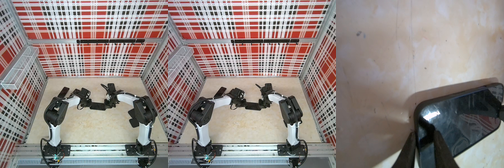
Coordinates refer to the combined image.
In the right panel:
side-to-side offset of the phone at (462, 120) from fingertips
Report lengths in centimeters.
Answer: Roughly 4.8 centimeters to the right.
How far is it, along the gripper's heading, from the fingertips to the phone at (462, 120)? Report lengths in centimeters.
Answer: Approx. 2.2 centimeters.
